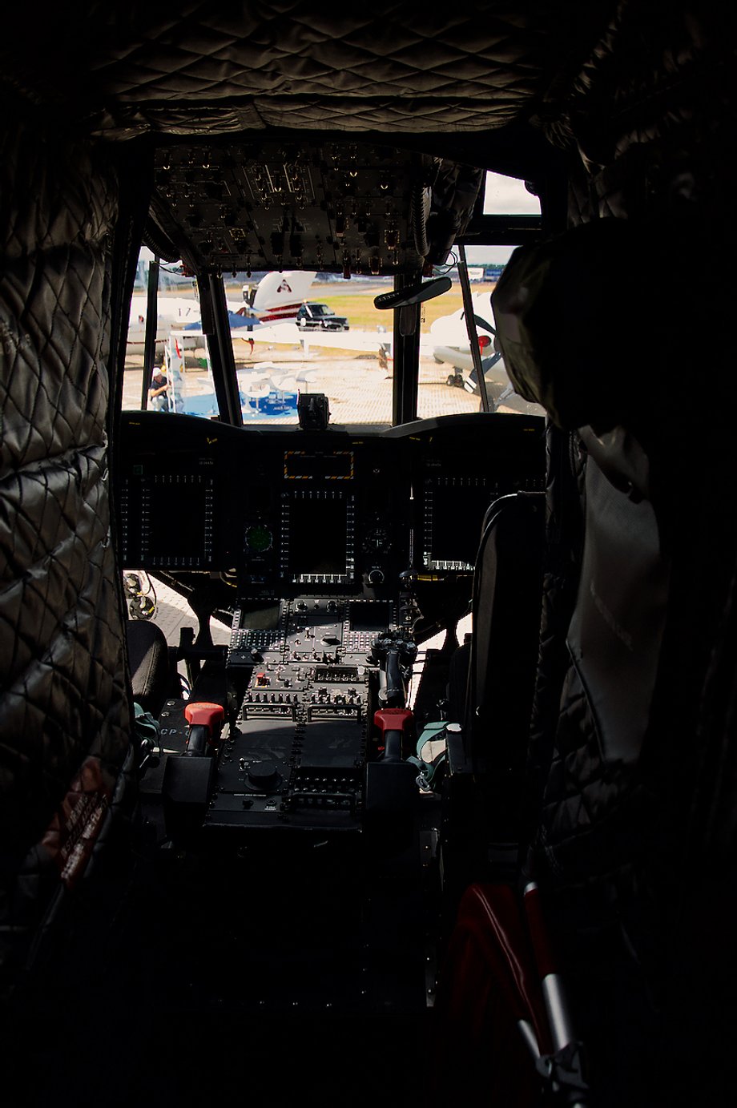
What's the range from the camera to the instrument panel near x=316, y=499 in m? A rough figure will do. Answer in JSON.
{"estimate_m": 3.4}
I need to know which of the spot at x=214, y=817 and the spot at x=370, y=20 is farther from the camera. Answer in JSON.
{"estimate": "spot at x=214, y=817"}
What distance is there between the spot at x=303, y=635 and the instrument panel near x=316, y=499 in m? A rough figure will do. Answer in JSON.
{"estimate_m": 0.5}
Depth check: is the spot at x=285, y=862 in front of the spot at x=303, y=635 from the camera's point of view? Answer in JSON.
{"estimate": true}
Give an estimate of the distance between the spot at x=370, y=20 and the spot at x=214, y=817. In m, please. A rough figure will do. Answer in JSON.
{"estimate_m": 1.8}
